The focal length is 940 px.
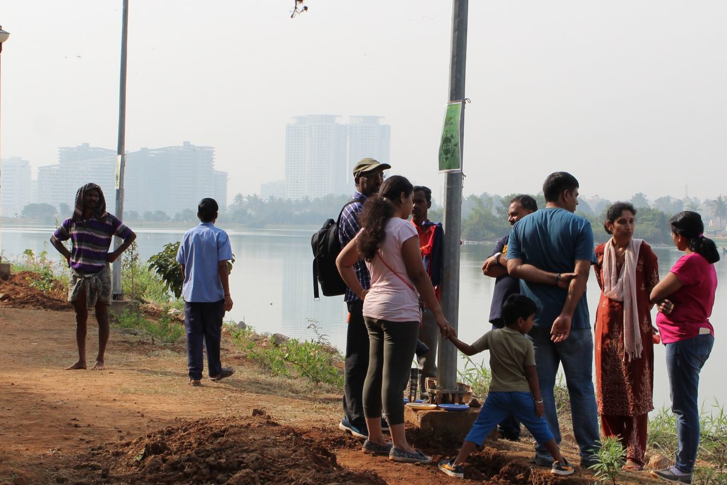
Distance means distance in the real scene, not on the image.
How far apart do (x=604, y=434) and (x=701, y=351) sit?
1005mm

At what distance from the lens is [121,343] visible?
440 inches

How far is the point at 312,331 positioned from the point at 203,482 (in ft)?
44.1

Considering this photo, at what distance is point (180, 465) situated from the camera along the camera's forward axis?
5.37m

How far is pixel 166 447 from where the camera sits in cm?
570

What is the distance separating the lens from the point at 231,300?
870 centimetres

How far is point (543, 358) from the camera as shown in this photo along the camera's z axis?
5810 mm

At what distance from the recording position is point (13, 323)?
12.8 m

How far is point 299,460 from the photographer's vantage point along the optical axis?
17.2 ft

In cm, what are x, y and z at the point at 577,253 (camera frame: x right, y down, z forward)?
(130, 7, 569)

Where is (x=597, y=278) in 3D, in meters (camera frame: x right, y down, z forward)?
(1.62, 0.25, 6.48)

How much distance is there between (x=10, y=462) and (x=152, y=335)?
6.38 m

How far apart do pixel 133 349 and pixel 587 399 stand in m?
6.47

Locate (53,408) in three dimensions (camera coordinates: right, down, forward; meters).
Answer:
(-2.43, 1.30, 7.37)

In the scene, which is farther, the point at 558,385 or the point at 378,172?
the point at 558,385

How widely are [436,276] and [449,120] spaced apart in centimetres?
115

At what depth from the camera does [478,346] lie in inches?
228

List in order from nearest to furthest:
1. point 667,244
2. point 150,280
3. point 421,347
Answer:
point 421,347
point 150,280
point 667,244

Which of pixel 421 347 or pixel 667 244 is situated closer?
pixel 421 347

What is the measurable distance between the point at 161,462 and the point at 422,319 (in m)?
2.58

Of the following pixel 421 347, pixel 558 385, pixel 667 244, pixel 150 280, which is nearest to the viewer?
pixel 421 347

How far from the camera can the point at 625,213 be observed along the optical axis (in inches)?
242
